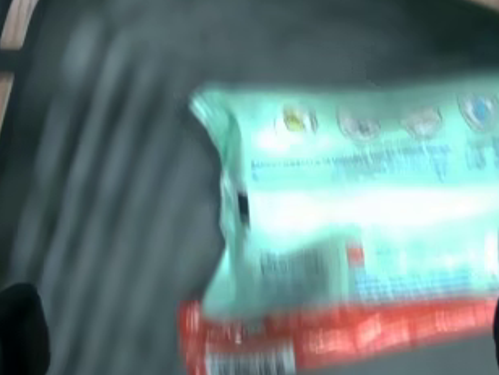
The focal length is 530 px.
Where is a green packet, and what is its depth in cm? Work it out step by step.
Pixel: (391, 182)
Edges: (378, 89), (392, 301)
Apparent span = √((392 − 378)² + (301 − 89)²) = 212 px
Actual span ≈ 6.9 cm
Distance = focal length × actual span ÷ apparent span = 530 × 6.9 ÷ 212 = 17.2 cm
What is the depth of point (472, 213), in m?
0.165
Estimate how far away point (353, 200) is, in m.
0.161
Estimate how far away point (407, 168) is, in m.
0.161
